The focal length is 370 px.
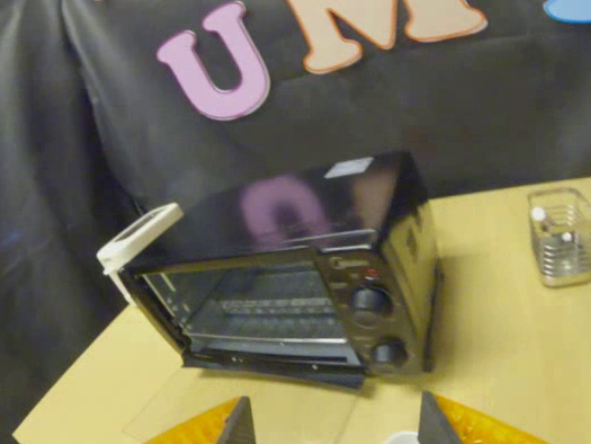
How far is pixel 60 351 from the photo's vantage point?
2.873 feet

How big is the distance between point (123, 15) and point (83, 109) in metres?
0.365

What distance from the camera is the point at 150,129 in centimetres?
95.8

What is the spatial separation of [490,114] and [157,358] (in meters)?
0.781

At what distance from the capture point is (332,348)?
0.375 m

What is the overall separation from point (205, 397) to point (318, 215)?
1.073 ft

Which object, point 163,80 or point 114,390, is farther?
point 163,80

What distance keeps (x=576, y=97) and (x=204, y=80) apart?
79.6cm

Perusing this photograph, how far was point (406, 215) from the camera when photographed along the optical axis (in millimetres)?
333

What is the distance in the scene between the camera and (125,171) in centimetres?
108.0

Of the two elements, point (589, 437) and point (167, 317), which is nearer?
point (589, 437)

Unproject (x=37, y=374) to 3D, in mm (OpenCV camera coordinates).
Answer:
(-791, 478, 801)

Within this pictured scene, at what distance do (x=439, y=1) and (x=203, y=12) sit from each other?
509mm

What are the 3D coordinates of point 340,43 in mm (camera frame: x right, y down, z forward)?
(74, -394, 626)

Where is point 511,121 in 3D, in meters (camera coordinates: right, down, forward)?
(0.389, -0.227, 0.576)

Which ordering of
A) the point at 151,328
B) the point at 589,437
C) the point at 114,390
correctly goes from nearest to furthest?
the point at 589,437, the point at 114,390, the point at 151,328

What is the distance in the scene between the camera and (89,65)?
0.914 m

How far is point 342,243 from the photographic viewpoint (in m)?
0.272

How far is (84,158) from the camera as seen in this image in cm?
99.6

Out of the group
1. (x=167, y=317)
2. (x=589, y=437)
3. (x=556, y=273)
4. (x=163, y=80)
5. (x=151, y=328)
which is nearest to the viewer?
(x=589, y=437)

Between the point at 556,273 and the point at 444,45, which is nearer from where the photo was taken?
the point at 556,273

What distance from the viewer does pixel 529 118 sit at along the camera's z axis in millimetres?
556

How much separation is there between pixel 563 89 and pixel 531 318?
479mm
